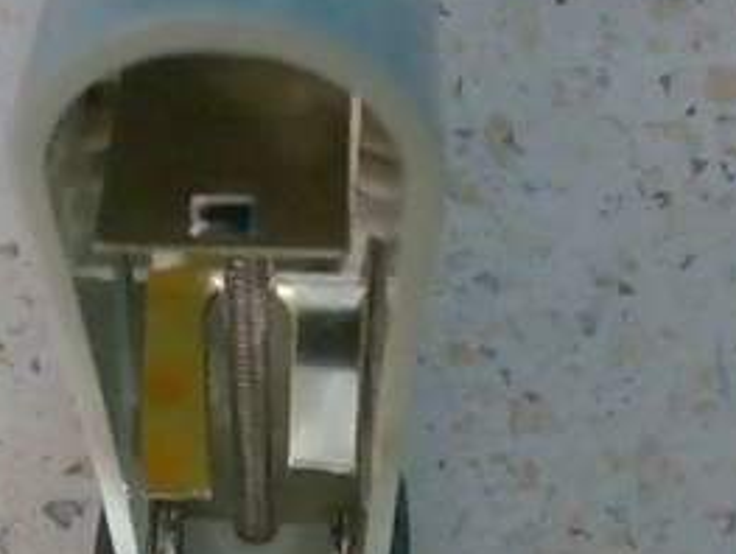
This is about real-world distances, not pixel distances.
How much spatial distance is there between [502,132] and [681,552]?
0.05 metres

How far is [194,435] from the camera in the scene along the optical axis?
7.9cm

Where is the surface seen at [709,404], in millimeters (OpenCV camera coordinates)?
(36, 14, 119)

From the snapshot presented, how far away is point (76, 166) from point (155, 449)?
0.03 m

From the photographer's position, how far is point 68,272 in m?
0.06

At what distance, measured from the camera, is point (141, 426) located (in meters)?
0.08

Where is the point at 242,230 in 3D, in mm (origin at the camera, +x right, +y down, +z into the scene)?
(-6, -2, 56)

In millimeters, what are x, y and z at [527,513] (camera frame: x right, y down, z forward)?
(17, 25, 116)

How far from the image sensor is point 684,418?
0.12m

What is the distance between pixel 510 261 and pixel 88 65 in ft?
0.25

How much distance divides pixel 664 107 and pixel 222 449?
0.216 ft

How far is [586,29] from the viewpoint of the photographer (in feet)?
0.41

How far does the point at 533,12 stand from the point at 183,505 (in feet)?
0.22

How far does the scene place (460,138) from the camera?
122 millimetres

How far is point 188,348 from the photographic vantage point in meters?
0.07

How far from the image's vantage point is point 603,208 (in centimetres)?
12.1

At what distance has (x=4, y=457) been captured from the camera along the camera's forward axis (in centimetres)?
11.4

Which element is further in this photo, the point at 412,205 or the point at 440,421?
the point at 440,421

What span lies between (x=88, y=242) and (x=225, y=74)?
12 millimetres

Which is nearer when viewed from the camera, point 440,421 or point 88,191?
point 88,191
